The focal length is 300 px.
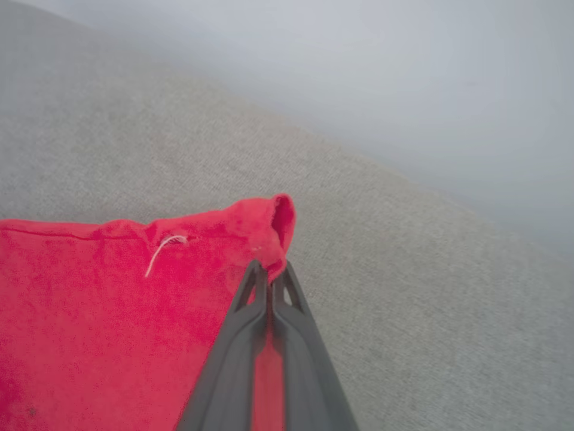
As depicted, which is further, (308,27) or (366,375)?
(308,27)

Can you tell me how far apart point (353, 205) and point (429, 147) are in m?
0.201

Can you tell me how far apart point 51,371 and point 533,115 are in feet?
1.504

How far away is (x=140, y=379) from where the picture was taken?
0.589ft

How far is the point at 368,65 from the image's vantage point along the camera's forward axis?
33.8 centimetres

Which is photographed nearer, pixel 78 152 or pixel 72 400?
pixel 72 400

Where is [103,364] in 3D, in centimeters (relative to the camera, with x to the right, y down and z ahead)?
(-12.5, 10.1, 18.4)

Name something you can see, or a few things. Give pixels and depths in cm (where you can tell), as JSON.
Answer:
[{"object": "jersey", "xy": [33, 299], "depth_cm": 19.3}, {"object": "loose pale thread", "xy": [165, 241]}]

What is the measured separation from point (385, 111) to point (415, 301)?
0.247m

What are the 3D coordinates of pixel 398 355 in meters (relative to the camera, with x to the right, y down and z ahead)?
(0.075, 0.095, 0.198)

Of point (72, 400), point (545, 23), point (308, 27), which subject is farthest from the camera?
point (308, 27)

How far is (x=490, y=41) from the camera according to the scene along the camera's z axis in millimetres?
269

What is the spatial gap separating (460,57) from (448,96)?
0.043m

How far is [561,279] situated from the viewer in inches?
9.37

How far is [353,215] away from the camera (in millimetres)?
245

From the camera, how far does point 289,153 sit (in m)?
0.270

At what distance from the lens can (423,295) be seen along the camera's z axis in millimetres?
219

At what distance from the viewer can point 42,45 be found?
0.321 metres
